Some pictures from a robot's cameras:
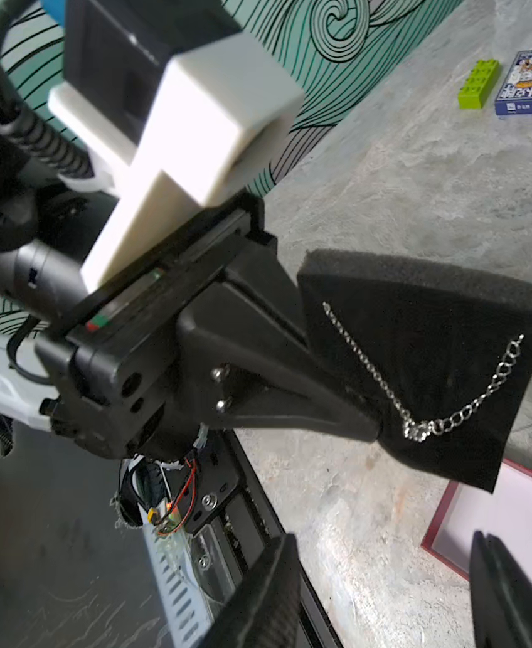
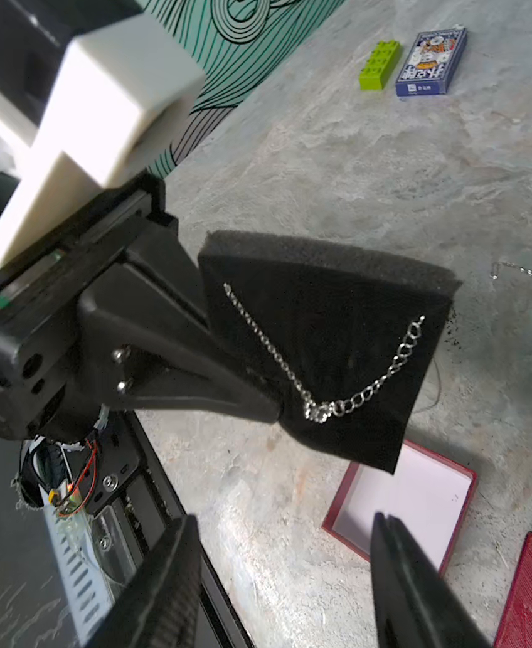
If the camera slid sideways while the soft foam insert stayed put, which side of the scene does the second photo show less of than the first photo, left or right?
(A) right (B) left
(B) left
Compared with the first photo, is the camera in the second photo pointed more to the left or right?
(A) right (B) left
(A) right
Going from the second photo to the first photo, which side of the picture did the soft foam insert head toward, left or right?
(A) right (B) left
(A) right
